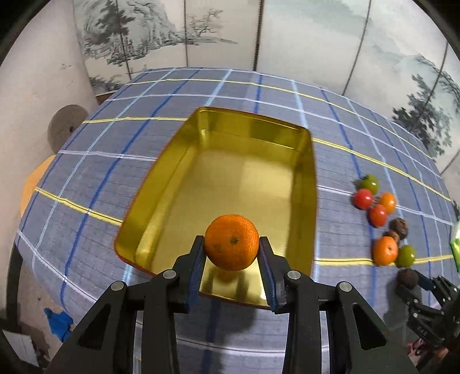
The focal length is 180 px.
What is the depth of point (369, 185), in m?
0.211
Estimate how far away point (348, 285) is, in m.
0.062
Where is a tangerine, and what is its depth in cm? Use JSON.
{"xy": [230, 236], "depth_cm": 10.5}
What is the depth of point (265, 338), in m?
0.132
